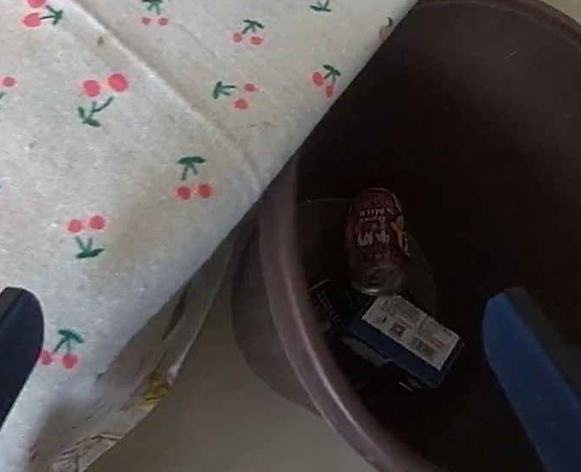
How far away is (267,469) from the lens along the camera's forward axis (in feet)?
1.43

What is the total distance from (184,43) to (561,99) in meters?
0.25

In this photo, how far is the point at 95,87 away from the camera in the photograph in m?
0.14

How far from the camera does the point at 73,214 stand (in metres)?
0.13

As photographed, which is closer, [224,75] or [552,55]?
[224,75]

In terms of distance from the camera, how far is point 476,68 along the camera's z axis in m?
0.30

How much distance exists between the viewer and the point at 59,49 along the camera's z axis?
0.14 m

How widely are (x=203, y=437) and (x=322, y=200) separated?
0.773 ft

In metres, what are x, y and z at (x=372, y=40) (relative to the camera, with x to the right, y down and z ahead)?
(0.030, -0.069, 0.178)

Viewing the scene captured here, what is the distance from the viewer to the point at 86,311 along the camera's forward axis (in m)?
0.13

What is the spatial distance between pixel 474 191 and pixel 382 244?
0.09 m

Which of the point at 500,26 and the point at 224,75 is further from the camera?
the point at 500,26

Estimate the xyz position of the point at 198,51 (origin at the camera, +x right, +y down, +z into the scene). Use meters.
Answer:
(-0.029, -0.057, 0.155)

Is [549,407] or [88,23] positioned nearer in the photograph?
[549,407]

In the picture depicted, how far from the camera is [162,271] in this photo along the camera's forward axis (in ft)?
0.45

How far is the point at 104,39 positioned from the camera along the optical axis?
148 millimetres

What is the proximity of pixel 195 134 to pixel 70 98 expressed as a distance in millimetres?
39

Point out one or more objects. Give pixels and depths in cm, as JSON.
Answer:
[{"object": "red can", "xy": [380, 239], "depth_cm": 41.8}, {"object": "small blue box", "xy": [403, 337], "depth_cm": 36.8}]
